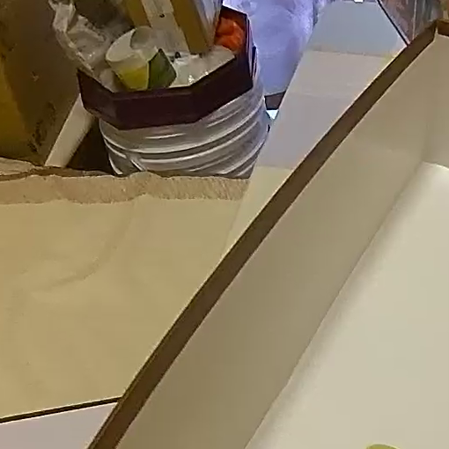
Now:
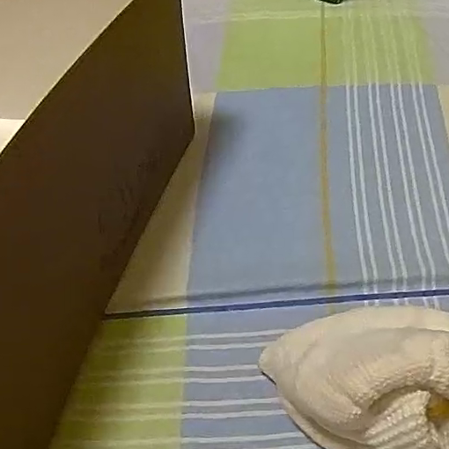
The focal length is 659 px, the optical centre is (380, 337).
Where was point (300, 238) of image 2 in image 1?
out of view
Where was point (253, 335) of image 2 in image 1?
out of view
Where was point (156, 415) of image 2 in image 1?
out of view
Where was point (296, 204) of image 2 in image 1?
out of view
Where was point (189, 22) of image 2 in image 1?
out of view
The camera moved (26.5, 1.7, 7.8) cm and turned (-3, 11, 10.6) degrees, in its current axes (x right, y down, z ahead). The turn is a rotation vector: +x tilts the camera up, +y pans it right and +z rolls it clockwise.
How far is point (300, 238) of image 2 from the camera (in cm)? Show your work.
In image 1: out of view, so can't triangulate
Estimated depth ~ 33.4 cm
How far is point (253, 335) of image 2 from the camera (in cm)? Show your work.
In image 1: out of view, so can't triangulate
Estimated depth ~ 29.9 cm
